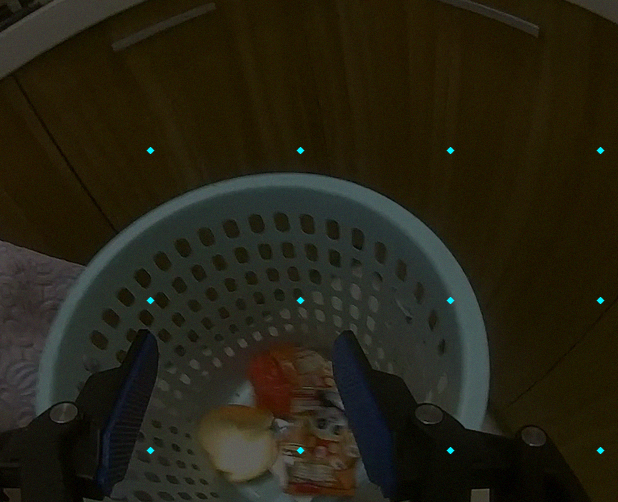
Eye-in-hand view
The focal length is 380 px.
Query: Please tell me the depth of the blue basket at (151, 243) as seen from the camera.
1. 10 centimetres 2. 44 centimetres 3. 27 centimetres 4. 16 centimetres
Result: 3
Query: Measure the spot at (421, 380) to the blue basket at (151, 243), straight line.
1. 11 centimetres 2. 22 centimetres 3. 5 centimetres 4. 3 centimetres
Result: 2
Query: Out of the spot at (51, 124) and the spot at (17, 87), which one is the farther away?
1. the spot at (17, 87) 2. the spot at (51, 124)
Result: 2
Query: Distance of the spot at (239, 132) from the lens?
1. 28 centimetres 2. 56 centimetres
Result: 2
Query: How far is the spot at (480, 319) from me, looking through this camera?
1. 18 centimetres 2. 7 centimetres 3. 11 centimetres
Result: 1
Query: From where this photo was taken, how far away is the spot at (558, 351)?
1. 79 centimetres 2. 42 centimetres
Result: 2
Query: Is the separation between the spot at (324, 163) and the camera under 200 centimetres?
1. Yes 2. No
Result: 1
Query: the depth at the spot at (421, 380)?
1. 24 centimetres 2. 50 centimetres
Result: 1
